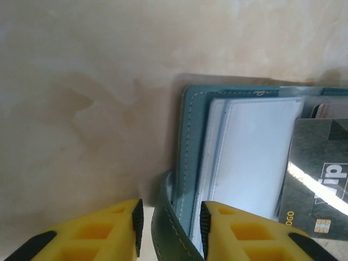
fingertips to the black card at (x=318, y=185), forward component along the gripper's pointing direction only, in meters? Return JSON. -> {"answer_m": 0.033}
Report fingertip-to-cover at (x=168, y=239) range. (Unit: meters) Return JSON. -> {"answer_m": 0.017}
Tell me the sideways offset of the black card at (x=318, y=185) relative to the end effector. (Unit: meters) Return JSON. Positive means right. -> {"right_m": 0.089}
